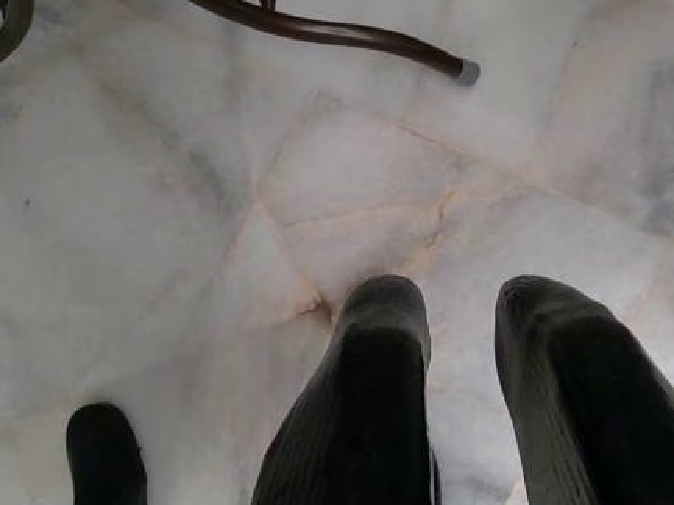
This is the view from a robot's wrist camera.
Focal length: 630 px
Prompt: What's the camera's distance to the spot at pixel 350,281? (Unit: inches) Answer in JSON.
Response: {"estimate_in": 26.7}

Prompt: Distance, the spot at pixel 200,268 to the spot at pixel 289,273? (Unit: inches) Answer in JSON.
Response: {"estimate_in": 3.9}

Prompt: 50 inches — is the spot at pixel 289,273 closer than that to the camera? Answer in JSON.
Response: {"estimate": true}

Prompt: So how far away from us is the spot at pixel 200,268 in this picture? (Unit: inches) Answer in JSON.
Response: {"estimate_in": 27.6}

Prompt: depth of the spot at pixel 671,265
(Unit: inches) Answer in JSON.
Response: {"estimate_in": 25.3}

Prompt: Estimate depth: the spot at pixel 58,239. (Unit: inches) Answer in JSON.
Response: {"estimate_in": 28.8}

Prompt: What distance is the spot at pixel 191,145 from the camera at? (Unit: inches) Answer in JSON.
Response: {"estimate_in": 28.8}

Prompt: What's the distance to the spot at pixel 576,192 from the camera position? (Unit: inches) Answer in JSON.
Response: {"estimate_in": 26.2}

